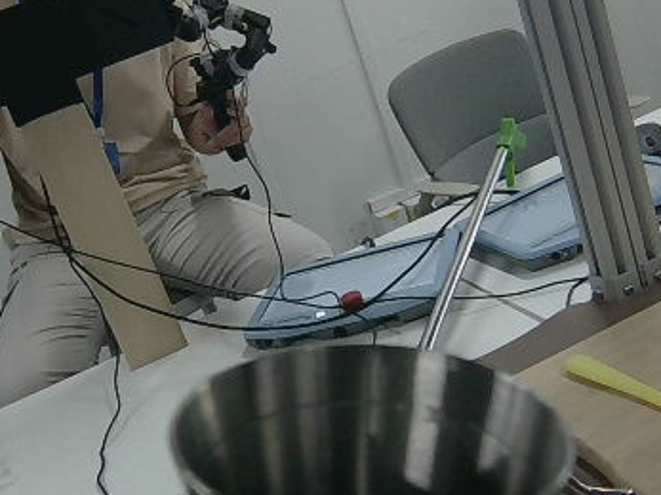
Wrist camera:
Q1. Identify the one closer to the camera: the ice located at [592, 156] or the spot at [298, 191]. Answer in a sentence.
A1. I can't spot any ice.

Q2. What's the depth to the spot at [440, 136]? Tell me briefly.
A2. Close to 2.20 m.

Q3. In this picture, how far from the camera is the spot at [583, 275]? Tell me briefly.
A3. Roughly 1.11 m from the viewpoint.

